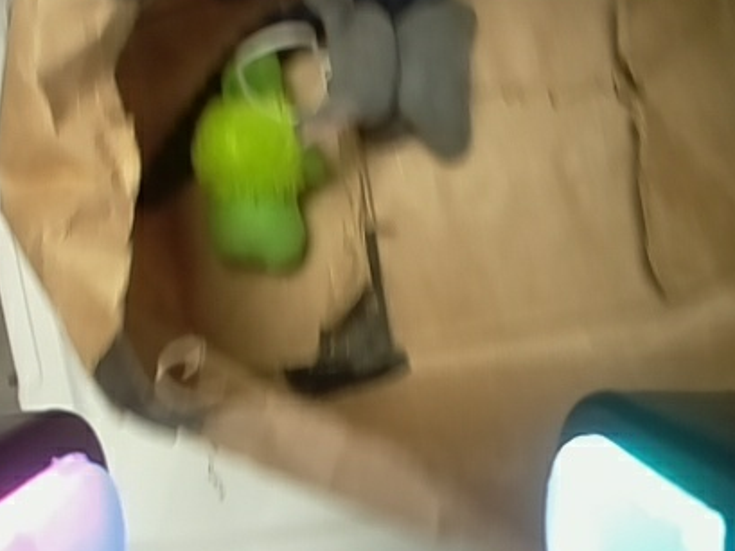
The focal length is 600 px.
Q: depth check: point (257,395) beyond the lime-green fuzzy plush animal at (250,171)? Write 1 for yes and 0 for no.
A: 0
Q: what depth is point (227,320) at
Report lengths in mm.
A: Approximately 224 millimetres.
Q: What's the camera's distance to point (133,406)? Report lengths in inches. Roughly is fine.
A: Point (133,406) sits about 5 inches away.
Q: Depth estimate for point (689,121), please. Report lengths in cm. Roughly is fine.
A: Roughly 23 centimetres.
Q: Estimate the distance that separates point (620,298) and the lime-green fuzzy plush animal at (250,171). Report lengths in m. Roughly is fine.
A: Roughly 0.15 metres in a straight line.
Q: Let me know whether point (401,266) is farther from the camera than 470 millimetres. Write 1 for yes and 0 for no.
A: 0
